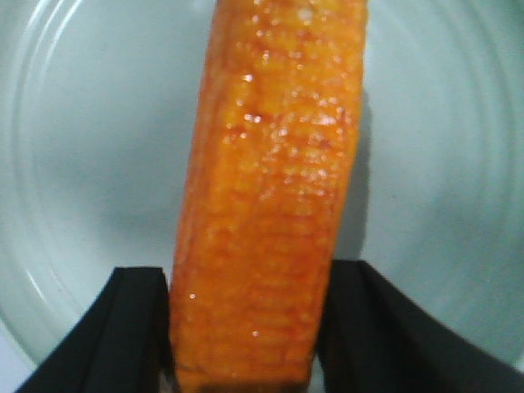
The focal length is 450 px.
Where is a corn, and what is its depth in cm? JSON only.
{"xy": [280, 106], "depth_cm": 9.8}
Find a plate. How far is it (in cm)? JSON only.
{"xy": [77, 64], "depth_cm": 16.5}
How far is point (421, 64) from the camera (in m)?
0.140
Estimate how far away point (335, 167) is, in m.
0.102
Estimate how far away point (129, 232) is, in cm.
16.4
